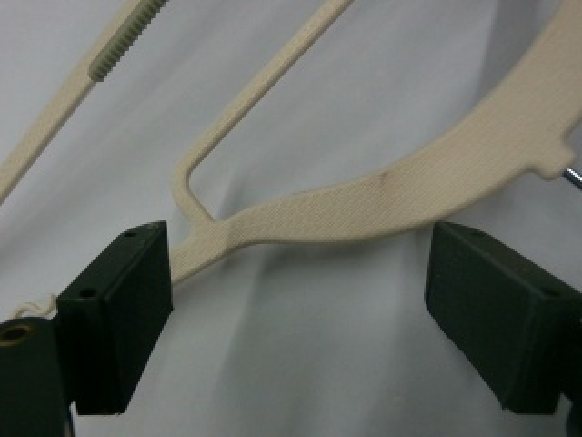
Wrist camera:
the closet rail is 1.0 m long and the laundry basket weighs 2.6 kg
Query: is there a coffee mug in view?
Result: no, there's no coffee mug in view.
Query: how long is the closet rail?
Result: the closet rail is 1.0 m long.
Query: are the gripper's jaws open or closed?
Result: open, spread apart
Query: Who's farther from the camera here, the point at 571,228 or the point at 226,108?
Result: the point at 226,108
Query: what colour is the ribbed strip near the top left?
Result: it's a dull green.
